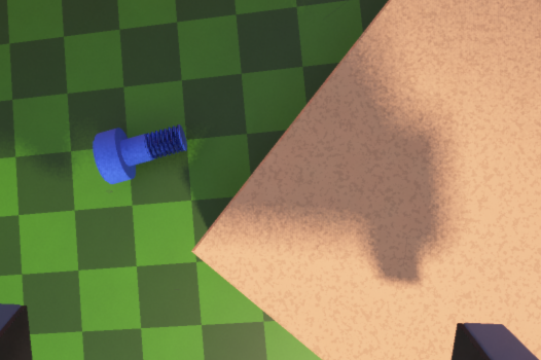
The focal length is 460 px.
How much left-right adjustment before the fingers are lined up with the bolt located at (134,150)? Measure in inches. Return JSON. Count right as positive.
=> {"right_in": -1.8}
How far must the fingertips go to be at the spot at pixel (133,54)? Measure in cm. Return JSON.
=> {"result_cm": 14.5}
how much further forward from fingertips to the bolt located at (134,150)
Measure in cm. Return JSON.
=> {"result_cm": 8.8}
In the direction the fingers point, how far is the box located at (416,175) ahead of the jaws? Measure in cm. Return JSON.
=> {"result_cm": 4.8}
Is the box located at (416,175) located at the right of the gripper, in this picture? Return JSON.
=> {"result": true}
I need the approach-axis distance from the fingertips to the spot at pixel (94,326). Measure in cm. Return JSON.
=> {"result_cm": 8.1}
